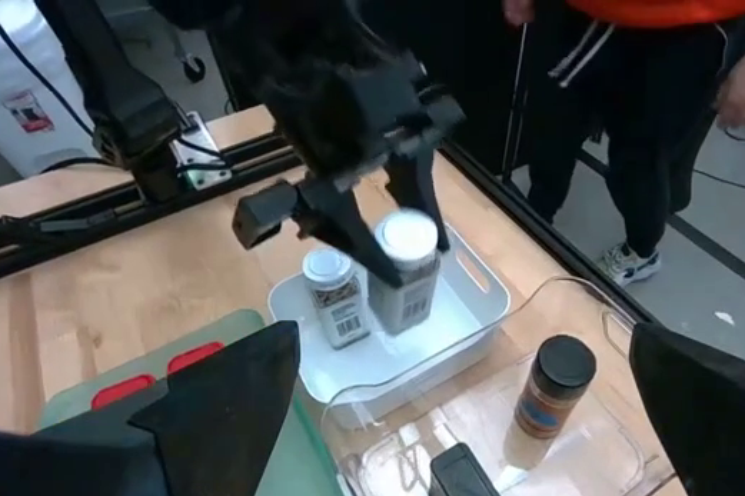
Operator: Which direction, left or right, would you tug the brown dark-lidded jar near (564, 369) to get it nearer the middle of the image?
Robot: left
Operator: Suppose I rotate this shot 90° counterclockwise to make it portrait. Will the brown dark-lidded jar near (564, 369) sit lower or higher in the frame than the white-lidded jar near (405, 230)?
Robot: higher
